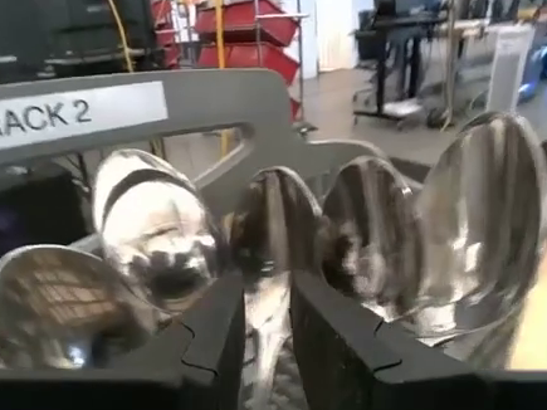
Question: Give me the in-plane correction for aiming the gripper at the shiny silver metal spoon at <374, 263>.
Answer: right 1.2 in / up 0.0 in

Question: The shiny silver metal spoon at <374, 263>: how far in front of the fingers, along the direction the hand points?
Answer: 0.5 in

